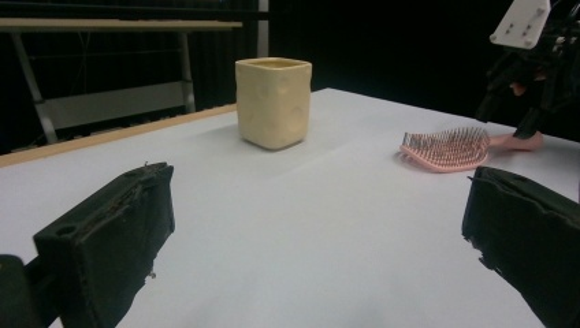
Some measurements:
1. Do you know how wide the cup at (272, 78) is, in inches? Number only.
3.9
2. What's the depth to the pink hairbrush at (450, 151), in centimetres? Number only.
39.0
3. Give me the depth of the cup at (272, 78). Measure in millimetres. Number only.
355
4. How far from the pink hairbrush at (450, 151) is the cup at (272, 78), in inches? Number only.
9.8
